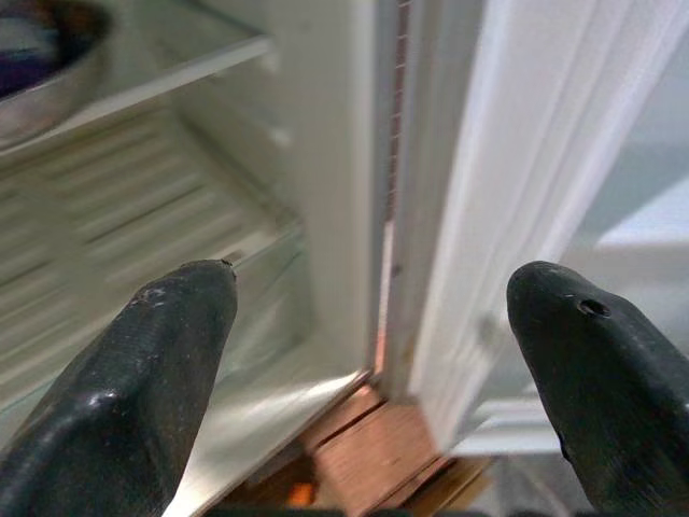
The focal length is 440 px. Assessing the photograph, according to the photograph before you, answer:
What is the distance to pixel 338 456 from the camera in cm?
54.3

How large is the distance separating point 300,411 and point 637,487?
1.617ft

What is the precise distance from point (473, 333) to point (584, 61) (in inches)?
7.02

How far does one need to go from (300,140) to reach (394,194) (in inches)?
3.33

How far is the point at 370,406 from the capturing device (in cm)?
57.2

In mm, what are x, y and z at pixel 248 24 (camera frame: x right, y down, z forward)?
(-64, -151, 277)

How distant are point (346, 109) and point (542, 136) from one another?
0.129 metres

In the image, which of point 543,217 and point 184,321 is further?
point 543,217

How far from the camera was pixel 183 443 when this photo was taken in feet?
0.238

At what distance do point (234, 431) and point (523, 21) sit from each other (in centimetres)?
49.3

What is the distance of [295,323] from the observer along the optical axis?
54.1cm

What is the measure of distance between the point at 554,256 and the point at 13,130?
0.262 metres

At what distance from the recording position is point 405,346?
16.56 inches

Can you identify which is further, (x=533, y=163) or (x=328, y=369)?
(x=328, y=369)

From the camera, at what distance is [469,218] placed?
23.4 centimetres

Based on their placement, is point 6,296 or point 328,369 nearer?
point 6,296

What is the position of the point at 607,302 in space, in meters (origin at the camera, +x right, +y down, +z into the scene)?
(0.044, 0.007, 0.073)

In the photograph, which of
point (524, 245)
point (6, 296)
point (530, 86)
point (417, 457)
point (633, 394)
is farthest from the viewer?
point (417, 457)

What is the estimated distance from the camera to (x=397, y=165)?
10.51 inches

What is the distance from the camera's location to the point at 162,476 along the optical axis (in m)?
0.067

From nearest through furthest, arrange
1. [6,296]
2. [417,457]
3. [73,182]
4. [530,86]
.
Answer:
1. [530,86]
2. [6,296]
3. [73,182]
4. [417,457]

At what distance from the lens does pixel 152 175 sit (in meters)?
0.417

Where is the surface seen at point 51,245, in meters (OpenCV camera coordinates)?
(-0.252, -0.011, 0.365)
